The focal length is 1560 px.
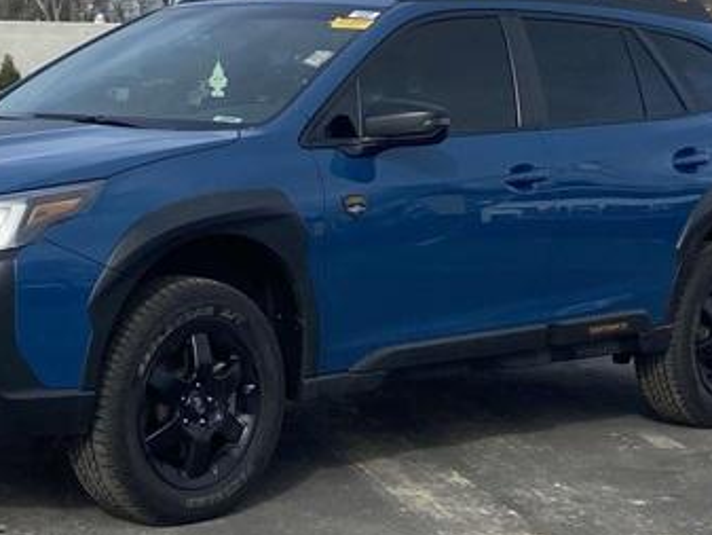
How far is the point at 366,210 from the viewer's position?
17.7ft

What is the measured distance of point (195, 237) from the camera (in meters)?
4.99

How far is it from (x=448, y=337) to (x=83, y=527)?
1.53 m

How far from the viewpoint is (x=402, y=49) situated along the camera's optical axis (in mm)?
5825

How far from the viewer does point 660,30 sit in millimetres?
6964

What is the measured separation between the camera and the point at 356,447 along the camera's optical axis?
6.31m

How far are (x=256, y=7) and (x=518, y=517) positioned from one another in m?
2.26

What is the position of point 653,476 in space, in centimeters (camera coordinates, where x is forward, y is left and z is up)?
(613, -114, -80)

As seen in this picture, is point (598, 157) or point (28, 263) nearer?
point (28, 263)

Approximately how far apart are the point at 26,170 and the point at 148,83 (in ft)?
4.02

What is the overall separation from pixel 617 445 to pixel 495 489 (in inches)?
39.5

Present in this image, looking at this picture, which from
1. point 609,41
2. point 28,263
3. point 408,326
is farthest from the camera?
point 609,41

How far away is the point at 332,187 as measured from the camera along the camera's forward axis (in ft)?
17.5

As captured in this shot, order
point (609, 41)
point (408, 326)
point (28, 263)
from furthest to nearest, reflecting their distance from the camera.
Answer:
point (609, 41), point (408, 326), point (28, 263)

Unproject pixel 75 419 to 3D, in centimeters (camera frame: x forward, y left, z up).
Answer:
(476, 86, -47)

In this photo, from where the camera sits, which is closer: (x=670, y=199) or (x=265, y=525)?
(x=265, y=525)

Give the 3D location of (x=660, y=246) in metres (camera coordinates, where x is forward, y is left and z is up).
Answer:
(6.55, -1.26, 0.09)

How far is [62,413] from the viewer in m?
4.72

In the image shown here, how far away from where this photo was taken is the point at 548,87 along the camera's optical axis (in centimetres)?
626

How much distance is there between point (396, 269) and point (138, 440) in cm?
116

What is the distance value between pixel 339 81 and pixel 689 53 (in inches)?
87.5

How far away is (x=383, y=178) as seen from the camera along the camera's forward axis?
5.47m
